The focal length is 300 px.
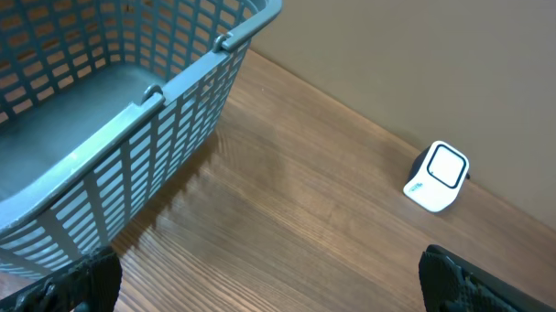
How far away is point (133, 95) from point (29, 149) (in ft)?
0.591

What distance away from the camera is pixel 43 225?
0.201 meters

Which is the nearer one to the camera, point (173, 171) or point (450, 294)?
point (450, 294)

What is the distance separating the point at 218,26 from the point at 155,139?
24.8cm

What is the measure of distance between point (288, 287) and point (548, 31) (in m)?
0.592

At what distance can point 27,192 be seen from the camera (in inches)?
6.02

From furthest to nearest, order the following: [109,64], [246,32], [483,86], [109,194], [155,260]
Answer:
1. [483,86]
2. [109,64]
3. [155,260]
4. [246,32]
5. [109,194]

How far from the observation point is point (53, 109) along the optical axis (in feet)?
1.519

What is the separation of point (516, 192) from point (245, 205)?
2.148 ft

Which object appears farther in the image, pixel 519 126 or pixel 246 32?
pixel 519 126

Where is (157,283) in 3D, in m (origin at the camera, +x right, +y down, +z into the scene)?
(-0.162, 0.171, 0.393)

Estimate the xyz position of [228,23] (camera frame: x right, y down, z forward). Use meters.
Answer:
(-0.072, -0.194, 0.432)

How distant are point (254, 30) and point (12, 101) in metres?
0.369

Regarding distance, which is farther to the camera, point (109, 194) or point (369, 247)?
point (369, 247)

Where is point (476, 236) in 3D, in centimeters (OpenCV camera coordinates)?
(42.4, 17.2, 63.5)

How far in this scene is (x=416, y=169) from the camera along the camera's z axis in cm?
63.7

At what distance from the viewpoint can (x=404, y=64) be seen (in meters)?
0.628

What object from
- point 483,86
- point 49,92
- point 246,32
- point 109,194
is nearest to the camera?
point 109,194

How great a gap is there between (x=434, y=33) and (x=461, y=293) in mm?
612

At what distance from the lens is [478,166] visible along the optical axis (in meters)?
0.707

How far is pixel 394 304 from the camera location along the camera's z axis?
48.5 cm

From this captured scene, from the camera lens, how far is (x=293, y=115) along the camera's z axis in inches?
26.38

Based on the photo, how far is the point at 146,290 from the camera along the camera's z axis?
15.15 inches
